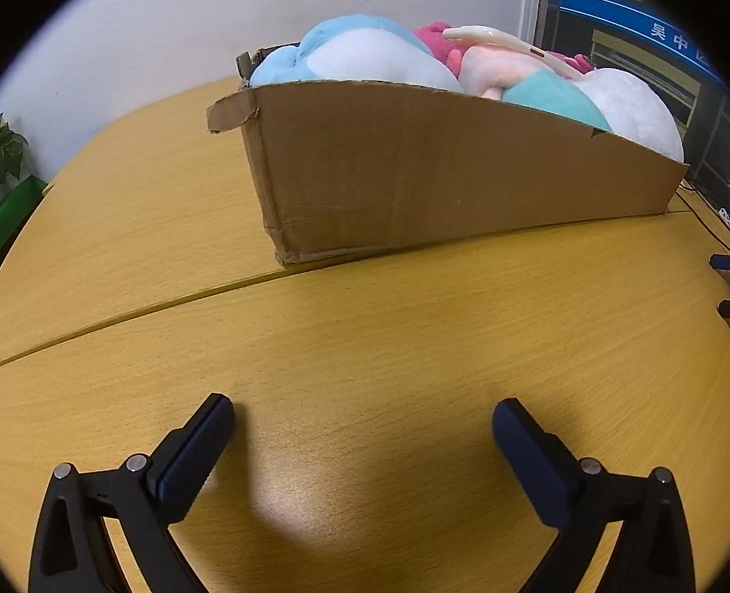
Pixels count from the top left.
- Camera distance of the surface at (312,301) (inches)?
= 5.0
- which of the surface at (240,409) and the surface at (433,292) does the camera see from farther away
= surface at (433,292)
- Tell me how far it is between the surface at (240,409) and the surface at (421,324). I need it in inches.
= 3.0
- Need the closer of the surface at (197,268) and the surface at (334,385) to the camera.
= surface at (334,385)
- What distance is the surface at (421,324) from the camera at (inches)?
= 4.8
